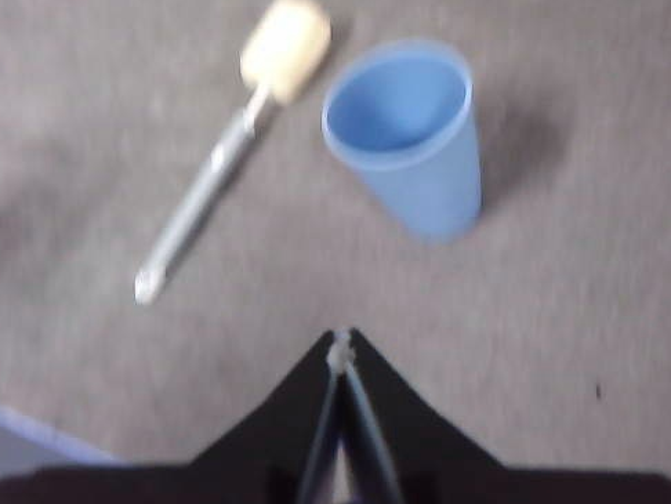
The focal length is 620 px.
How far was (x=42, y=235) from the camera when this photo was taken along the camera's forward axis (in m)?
0.54

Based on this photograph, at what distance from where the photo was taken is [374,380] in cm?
9.8

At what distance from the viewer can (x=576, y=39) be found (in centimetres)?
43.0

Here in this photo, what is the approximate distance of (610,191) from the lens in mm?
370

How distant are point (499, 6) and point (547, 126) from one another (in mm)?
126

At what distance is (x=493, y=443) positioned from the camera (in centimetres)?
32.9

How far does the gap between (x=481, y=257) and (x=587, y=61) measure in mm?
160

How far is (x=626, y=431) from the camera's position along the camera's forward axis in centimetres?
30.9

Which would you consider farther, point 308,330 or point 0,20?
point 0,20

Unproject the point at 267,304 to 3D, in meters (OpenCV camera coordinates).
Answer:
(-0.046, 0.036, 0.424)

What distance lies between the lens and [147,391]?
0.42m

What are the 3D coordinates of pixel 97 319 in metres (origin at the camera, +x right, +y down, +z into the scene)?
(-0.178, 0.051, 0.472)

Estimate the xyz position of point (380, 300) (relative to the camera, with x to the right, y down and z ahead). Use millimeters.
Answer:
(28, 31, 394)

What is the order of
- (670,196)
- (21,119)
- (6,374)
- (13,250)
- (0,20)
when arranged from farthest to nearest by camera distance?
1. (0,20)
2. (21,119)
3. (13,250)
4. (6,374)
5. (670,196)

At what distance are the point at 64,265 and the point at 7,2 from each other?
484mm

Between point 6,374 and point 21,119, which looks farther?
point 21,119

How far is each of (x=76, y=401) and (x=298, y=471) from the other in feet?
1.37

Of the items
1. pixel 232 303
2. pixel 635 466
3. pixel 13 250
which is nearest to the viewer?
pixel 635 466

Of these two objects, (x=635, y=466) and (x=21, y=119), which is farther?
(x=21, y=119)

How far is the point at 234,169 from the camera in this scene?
499 millimetres

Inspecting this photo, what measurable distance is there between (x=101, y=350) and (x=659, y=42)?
439mm

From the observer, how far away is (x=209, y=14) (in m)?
0.62

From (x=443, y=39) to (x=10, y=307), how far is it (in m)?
0.41
